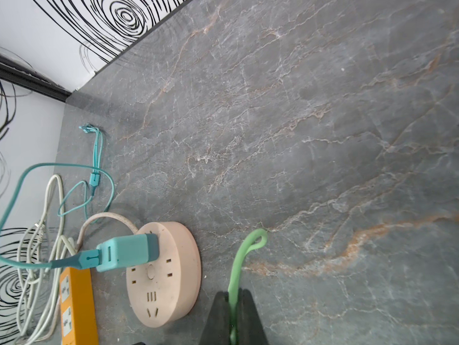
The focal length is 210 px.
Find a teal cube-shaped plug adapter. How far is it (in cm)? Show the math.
Location: (127, 251)
Edge pixels: (123, 236), (129, 266)
Size in pixels = √((129 - 123)² + (266 - 236)²) = 31 px
Real size ≈ 2.7 cm
Depth = focal length · real size / size in pixels = 210 · 2.7 / 31 = 18.3 cm
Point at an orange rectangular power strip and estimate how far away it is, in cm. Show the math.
Location: (78, 316)
Edge pixels: (61, 314), (94, 311)
Size in pixels = √((94 - 61)² + (314 - 311)²) = 33 px
Real size ≈ 5.4 cm
Depth = focal length · real size / size in pixels = 210 · 5.4 / 33 = 34.4 cm
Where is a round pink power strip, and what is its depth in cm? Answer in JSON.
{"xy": [164, 281], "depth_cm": 21.0}
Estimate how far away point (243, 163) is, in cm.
20.7
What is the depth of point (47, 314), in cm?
45.1
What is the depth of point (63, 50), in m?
0.510
